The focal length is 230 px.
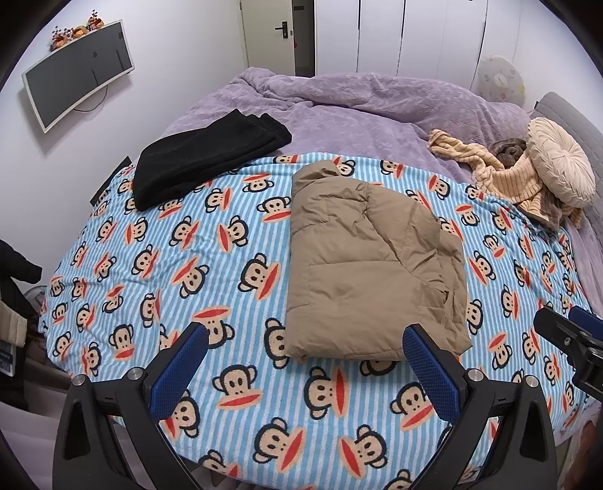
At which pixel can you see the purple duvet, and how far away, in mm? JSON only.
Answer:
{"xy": [339, 106], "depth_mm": 826}

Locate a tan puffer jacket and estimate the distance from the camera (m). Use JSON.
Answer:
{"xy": [362, 264], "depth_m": 0.310}

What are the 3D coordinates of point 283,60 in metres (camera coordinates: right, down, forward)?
(-0.205, -2.019, 1.755)

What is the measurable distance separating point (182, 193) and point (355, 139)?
0.539 meters

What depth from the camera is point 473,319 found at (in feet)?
1.175

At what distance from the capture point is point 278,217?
476mm

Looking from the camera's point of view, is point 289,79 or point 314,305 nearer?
point 314,305

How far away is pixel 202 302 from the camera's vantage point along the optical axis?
0.386 meters

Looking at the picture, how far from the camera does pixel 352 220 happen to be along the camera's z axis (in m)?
0.348

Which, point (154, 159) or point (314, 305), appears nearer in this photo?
point (314, 305)

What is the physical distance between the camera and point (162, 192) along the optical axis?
1.636 ft

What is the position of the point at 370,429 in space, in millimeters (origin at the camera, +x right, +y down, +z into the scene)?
(98, 254, 263)

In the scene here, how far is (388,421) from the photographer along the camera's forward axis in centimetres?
27.0

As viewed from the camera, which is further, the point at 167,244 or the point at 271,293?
the point at 167,244

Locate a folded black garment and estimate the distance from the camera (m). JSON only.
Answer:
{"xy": [204, 158], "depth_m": 0.535}

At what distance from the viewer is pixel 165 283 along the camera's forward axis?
0.401m

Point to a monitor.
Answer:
(75, 72)

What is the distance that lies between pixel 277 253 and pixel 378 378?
283 mm

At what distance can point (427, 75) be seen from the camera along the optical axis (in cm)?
141.1

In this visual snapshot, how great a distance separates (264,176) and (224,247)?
224 millimetres

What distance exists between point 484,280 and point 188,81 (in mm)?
2257

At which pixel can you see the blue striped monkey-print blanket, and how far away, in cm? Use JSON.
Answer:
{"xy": [189, 264], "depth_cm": 42.8}
